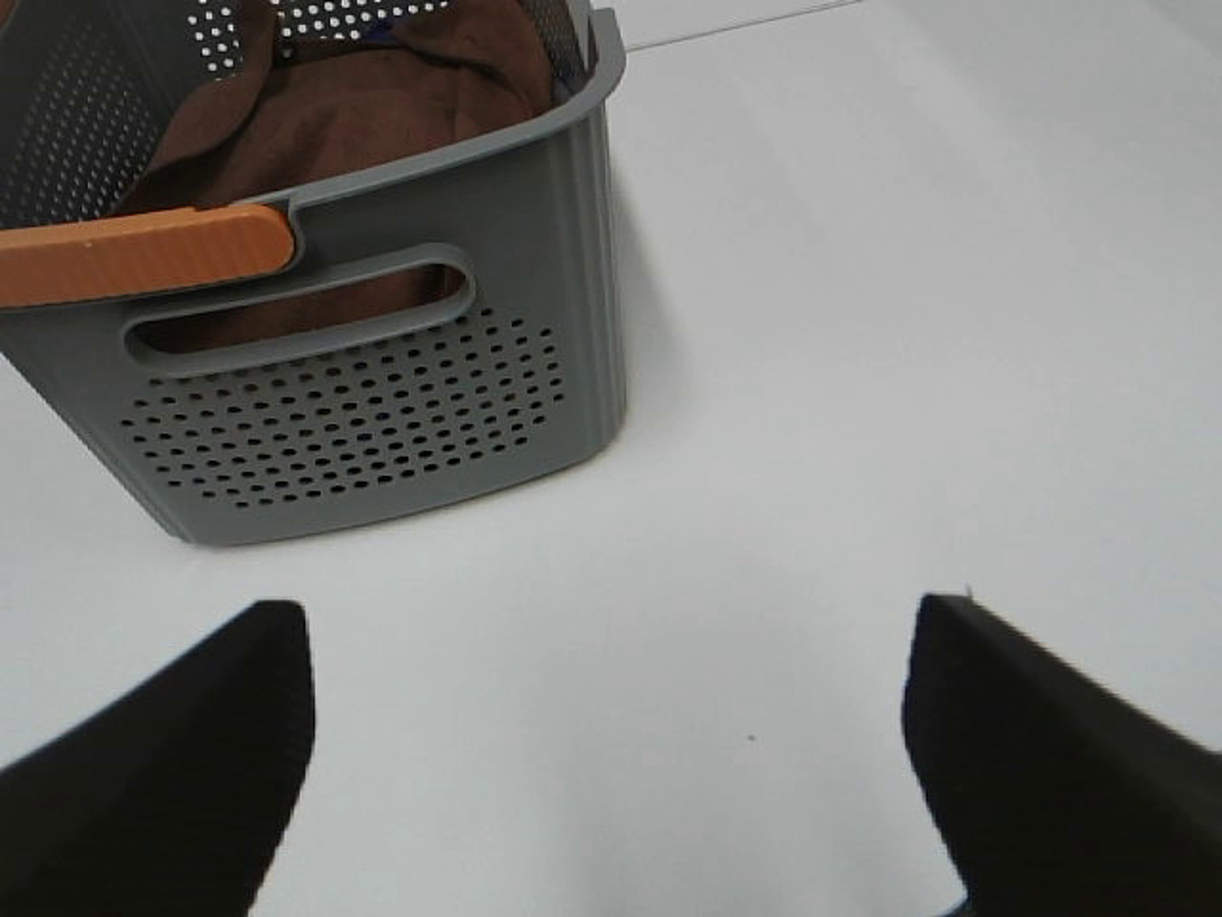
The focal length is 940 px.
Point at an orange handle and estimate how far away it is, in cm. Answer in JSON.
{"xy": [144, 253], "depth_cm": 28.6}
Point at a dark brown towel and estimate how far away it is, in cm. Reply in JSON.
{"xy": [363, 115], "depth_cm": 44.6}
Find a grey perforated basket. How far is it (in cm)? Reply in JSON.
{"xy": [382, 411], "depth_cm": 37.5}
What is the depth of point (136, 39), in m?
0.570
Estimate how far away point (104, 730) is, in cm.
8.5
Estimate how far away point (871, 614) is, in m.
0.390
